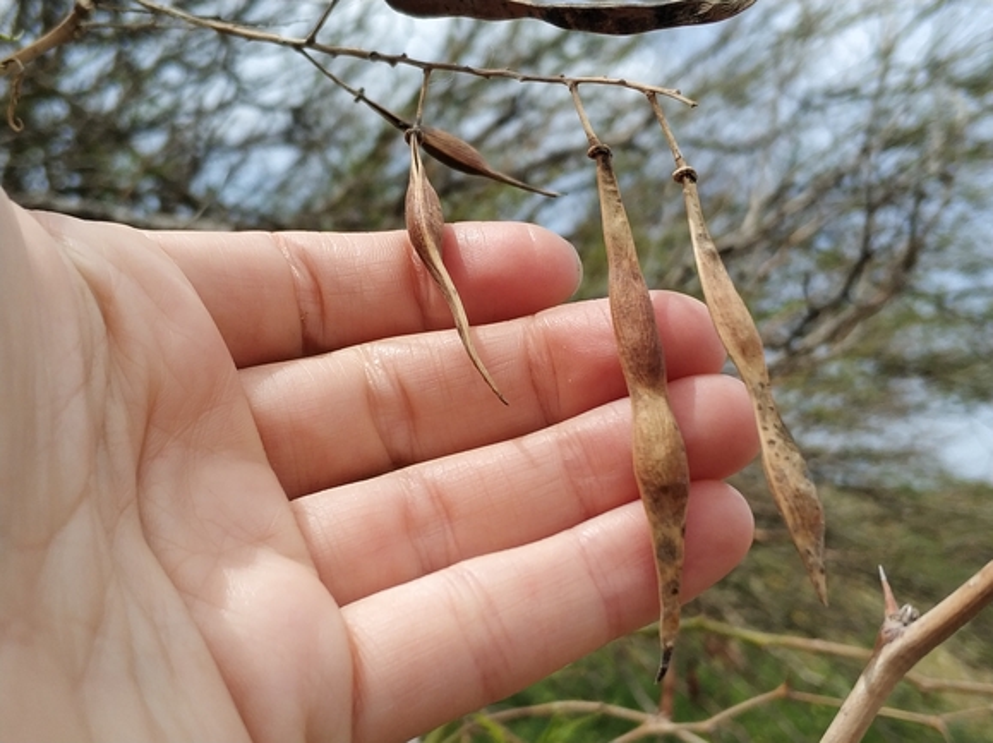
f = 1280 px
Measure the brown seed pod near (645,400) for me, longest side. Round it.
The actual length of the brown seed pod near (645,400) is close to 3 inches.
